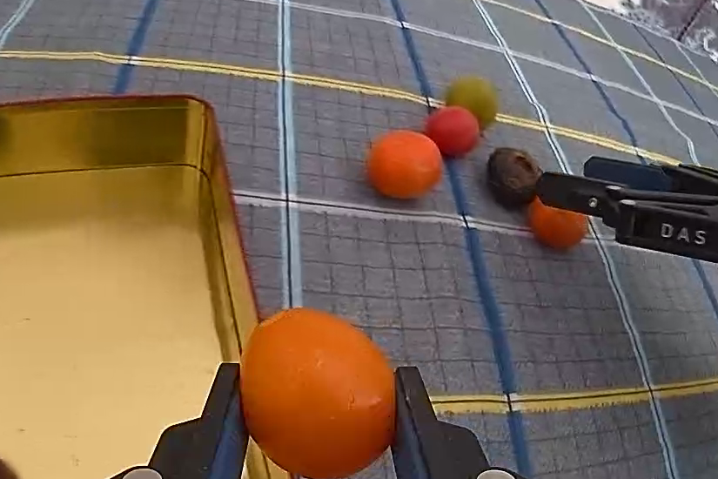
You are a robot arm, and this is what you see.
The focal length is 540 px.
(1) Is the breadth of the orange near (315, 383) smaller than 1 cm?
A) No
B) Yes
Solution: A
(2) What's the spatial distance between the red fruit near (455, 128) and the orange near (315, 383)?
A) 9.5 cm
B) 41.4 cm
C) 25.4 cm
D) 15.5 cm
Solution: C
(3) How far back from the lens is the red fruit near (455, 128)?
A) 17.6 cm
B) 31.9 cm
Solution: B
